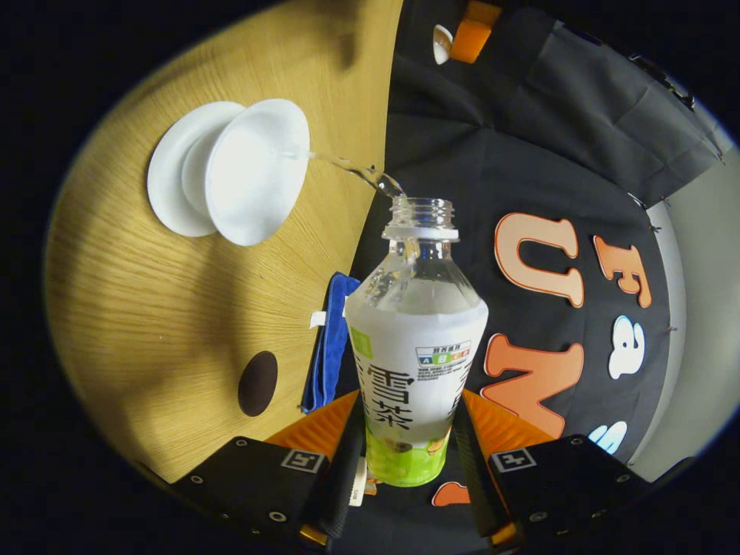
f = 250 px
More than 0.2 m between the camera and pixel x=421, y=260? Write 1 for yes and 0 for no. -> 0
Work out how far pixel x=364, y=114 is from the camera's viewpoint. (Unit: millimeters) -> I'd say 441 mm.
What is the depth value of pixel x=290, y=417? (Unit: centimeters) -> Pixel x=290, y=417 sits about 37.4 cm away.
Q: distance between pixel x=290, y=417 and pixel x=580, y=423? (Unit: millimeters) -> Close to 813 mm.
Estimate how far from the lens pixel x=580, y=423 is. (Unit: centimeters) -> 41.3 cm or so.
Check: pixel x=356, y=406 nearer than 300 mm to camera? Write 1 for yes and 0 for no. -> 1
